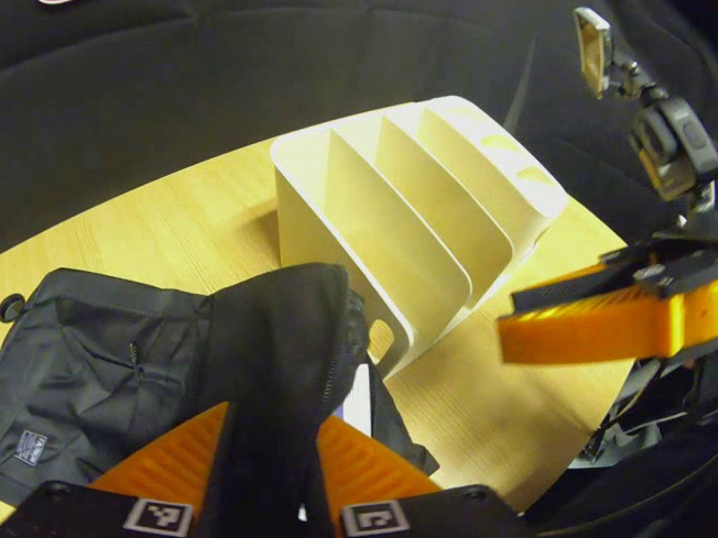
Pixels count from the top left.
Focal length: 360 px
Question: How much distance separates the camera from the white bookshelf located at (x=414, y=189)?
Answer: 0.432 meters

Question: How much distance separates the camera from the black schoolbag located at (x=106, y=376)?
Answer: 0.259 meters

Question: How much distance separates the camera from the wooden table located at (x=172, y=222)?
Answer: 0.472 meters

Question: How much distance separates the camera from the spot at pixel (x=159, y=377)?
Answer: 0.279 meters

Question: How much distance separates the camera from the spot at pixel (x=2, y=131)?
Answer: 0.233 meters

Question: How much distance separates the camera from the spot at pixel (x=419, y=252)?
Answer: 0.357 meters

